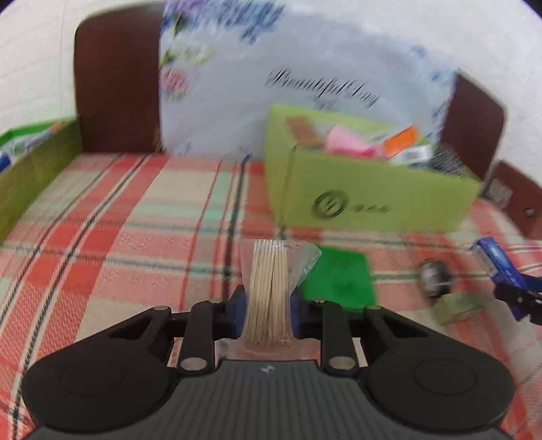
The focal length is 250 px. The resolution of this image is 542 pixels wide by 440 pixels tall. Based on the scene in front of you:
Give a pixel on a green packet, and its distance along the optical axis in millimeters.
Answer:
(339, 274), 198 millimeters

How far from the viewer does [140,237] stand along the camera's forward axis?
0.726 feet

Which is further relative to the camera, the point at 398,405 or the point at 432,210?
the point at 432,210

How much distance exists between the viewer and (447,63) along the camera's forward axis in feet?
0.925

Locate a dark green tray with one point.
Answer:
(37, 169)

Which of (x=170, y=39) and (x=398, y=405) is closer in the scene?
(x=398, y=405)

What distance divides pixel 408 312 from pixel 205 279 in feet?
0.599

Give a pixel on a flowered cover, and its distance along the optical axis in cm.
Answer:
[271, 85], 31.5 cm

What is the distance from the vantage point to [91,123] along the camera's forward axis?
1.056ft

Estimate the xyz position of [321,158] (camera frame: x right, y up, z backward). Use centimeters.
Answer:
(4.6, 6.0, -20.8)

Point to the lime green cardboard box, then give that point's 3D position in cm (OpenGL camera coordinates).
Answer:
[366, 200], at (10.1, 2.9, -24.5)

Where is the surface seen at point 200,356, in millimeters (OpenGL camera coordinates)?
(-19, -36, -62)

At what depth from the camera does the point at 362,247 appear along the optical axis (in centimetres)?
25.4

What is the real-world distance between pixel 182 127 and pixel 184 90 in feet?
0.197

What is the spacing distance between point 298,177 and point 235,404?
196 mm

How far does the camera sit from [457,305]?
0.593 ft

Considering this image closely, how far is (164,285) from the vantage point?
18.8 centimetres

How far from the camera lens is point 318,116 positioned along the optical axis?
13.09 inches

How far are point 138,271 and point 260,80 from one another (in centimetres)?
28.9

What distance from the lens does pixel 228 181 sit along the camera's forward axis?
1.033 ft
